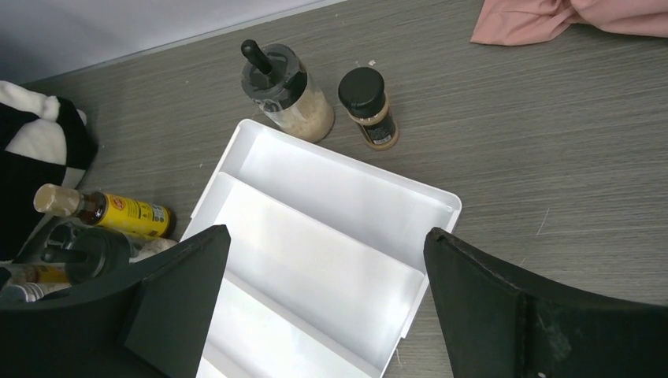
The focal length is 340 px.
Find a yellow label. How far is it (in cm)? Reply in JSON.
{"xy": [133, 216], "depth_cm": 39.1}
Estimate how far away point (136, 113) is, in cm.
53.3
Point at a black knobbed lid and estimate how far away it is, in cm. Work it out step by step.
Position in the image: (274, 72)
Endpoints: (273, 44), (275, 111)
Span in the image = sqrt((275 - 273)^2 + (111 - 44)^2) = 67 px
Real span: about 6.5 cm
Depth = focal length * real span / span in the image = 340 * 6.5 / 67 = 33.0 cm
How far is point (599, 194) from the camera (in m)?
0.306
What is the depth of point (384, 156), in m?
0.383
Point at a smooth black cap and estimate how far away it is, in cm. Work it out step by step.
Position in the image: (362, 83)
Endpoints: (361, 68), (361, 117)
Span in the image = 117 - 68 = 49 px
Real span: about 4.3 cm
Depth = focal length * real span / span in the image = 340 * 4.3 / 49 = 29.8 cm
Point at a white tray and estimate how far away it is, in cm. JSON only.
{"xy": [330, 220], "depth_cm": 38.1}
